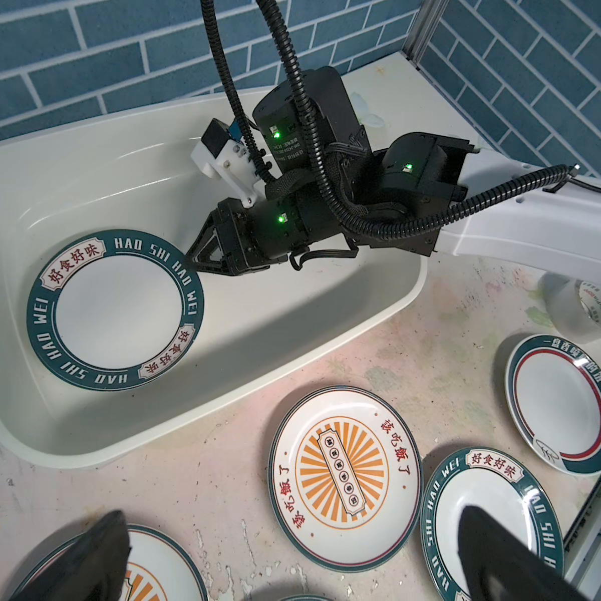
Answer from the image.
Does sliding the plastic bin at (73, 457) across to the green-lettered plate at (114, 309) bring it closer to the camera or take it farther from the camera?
farther
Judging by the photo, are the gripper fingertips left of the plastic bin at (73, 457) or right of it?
right
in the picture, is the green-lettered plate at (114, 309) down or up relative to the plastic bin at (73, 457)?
up
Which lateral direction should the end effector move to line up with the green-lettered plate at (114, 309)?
left
